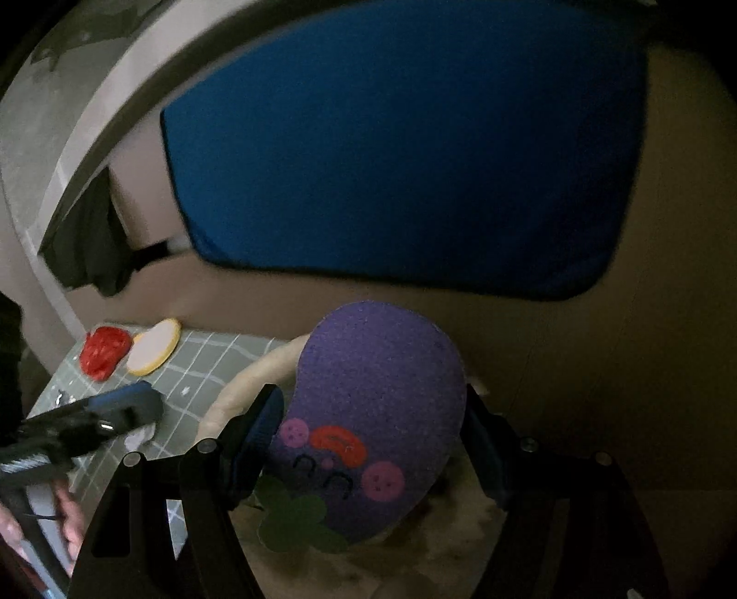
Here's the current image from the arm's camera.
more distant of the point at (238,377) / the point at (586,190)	the point at (238,377)
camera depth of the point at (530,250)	17cm
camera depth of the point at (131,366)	30cm
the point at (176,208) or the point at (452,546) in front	the point at (452,546)
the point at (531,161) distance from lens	13cm
